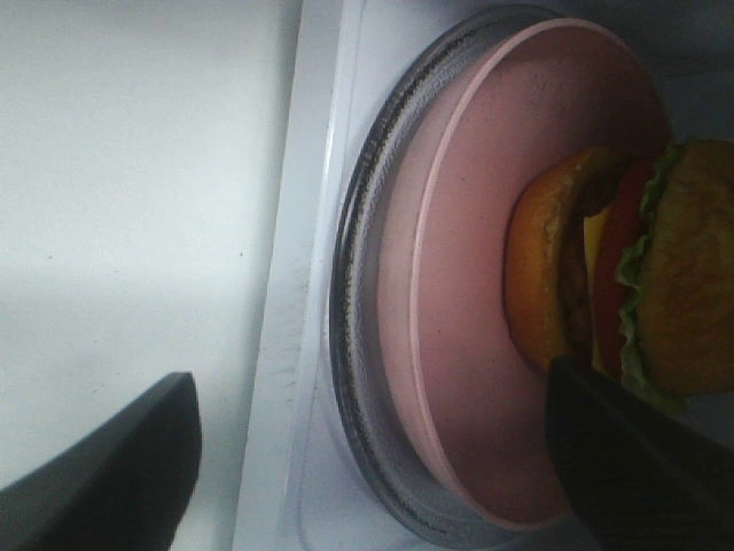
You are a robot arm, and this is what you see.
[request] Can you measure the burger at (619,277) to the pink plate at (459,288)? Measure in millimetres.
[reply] 58
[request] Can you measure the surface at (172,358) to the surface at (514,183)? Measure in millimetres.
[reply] 151
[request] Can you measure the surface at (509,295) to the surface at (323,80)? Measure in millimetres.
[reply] 111
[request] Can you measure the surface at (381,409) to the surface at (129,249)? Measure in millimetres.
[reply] 106
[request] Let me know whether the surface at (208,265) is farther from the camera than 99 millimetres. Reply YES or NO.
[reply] YES
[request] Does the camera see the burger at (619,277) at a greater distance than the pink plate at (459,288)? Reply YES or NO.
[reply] NO
